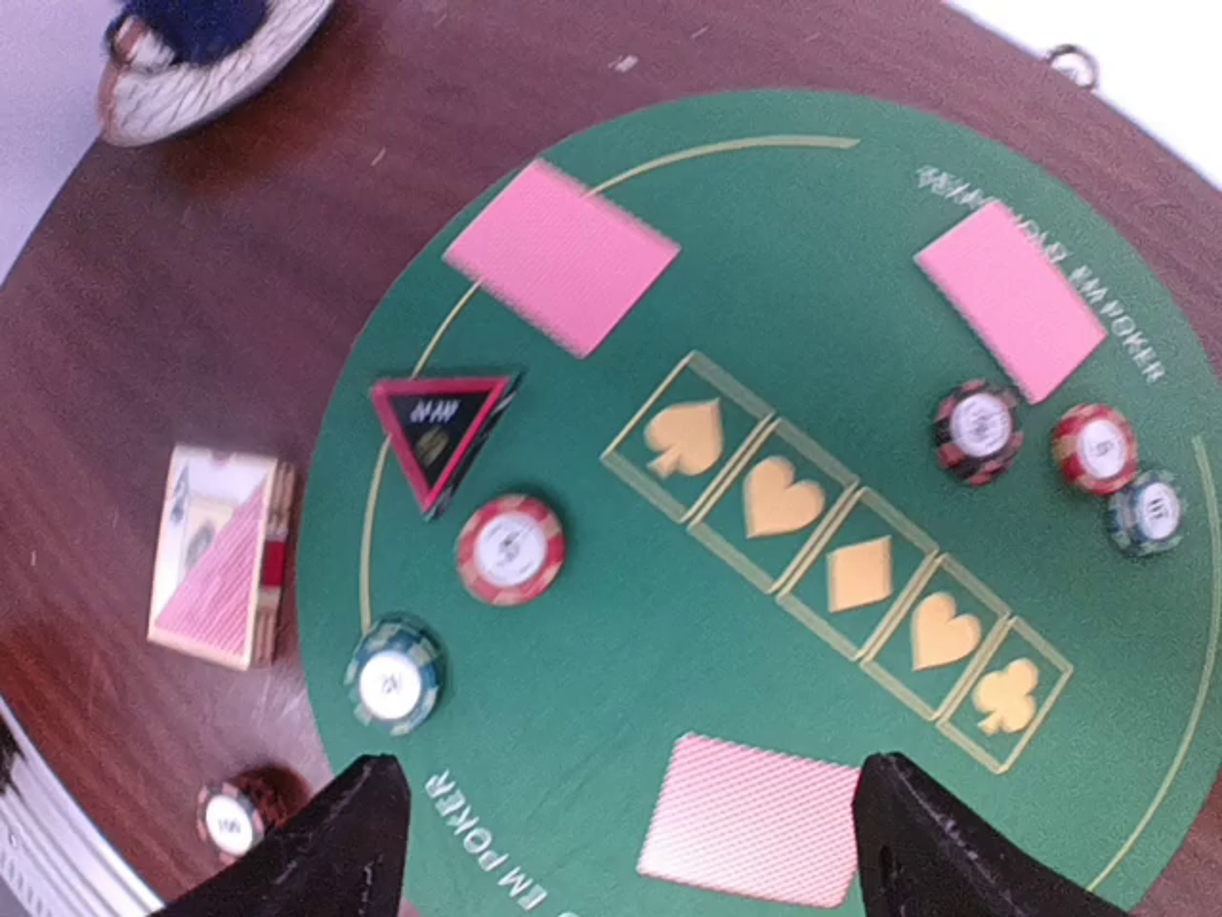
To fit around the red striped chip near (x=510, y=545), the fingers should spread 1.8 inches.
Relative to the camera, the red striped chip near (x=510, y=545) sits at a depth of 9.6 inches.
